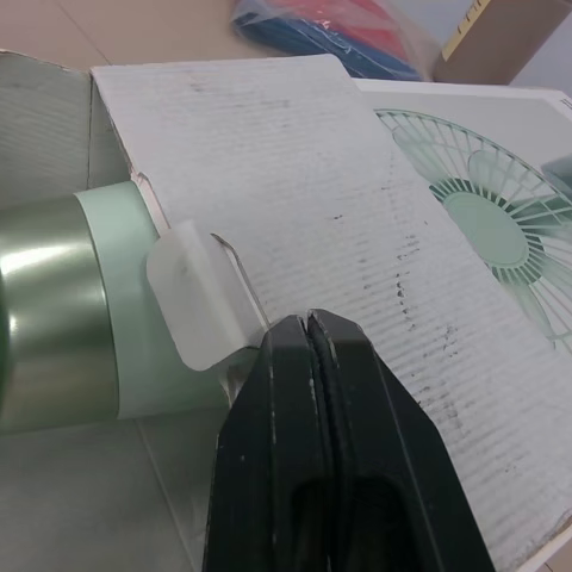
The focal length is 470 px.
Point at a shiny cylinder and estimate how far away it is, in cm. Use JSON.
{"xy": [30, 315], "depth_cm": 8.7}
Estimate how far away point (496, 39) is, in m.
0.39
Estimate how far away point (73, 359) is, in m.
0.09
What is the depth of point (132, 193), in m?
0.11
